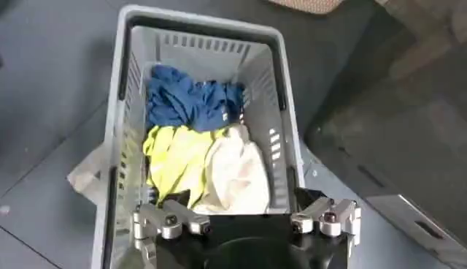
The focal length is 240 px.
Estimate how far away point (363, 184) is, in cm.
64.7
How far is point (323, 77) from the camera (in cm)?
82.3
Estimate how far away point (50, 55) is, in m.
0.602
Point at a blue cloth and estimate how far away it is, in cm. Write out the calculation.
Location: (186, 99)
Edges: (147, 93), (243, 106)
Size in pixels = √((243 - 147)² + (106 - 93)²) = 97 px
Actual size ≈ 22.9 cm
Depth = focal length · actual size / size in pixels = 240 · 22.9 / 97 = 56.7 cm
